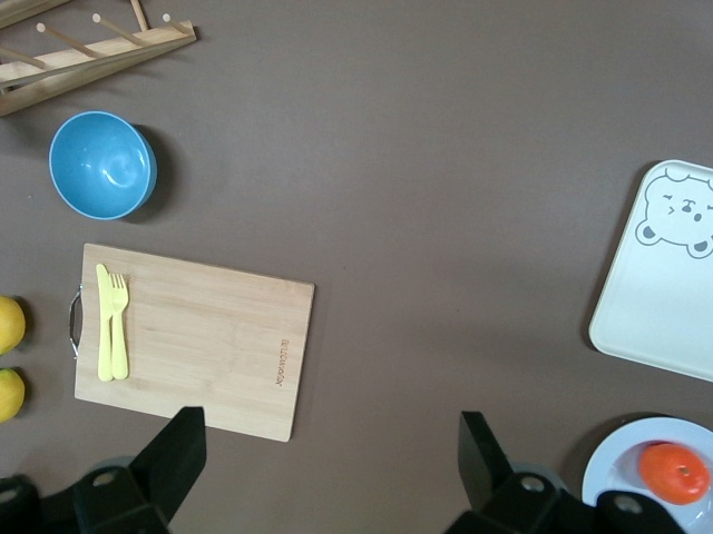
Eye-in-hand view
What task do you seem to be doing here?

Arranging kitchen items and food on a table.

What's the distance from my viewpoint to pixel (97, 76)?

57.1 centimeters

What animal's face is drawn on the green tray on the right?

A bear, but the tray is white.

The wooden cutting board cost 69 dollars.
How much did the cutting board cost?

69 dollars

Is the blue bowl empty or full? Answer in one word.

Empty

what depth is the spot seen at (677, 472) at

56.6 centimeters

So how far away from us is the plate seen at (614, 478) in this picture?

61.5 centimeters

